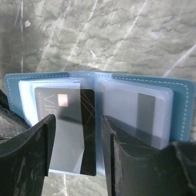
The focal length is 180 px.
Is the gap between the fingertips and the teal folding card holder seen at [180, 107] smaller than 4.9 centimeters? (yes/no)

No

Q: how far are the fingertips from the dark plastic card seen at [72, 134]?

1.8 centimeters

